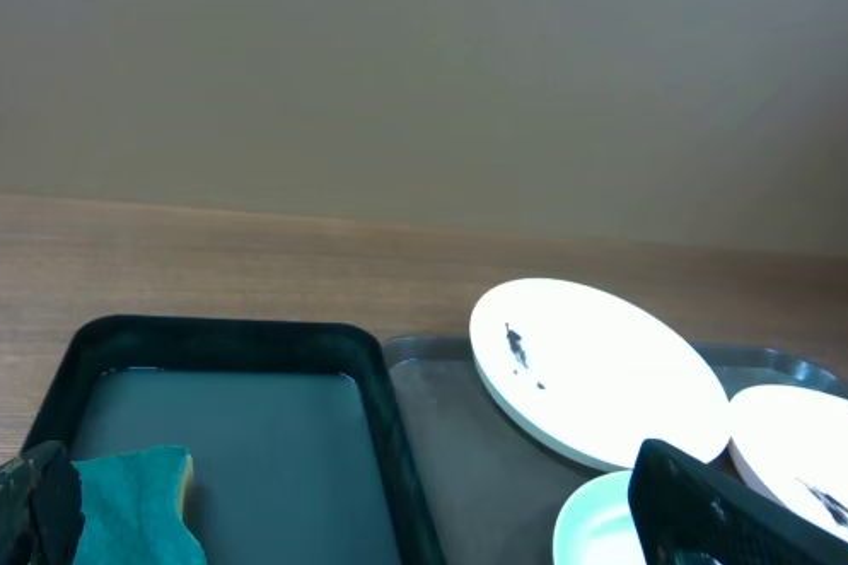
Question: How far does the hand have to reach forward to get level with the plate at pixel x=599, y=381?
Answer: 26.0 cm

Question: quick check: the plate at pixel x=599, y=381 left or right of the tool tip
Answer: Right

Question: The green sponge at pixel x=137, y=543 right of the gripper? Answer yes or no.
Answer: No

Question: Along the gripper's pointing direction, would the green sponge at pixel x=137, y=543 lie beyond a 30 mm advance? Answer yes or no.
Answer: Yes

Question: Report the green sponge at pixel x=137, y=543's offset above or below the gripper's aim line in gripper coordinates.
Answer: 12.3 cm down

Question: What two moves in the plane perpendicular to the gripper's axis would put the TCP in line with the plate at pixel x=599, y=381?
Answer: 18.0 cm right / 17.8 cm down

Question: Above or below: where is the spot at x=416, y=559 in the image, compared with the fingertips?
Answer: Below

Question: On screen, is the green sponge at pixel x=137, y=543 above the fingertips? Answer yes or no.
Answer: No

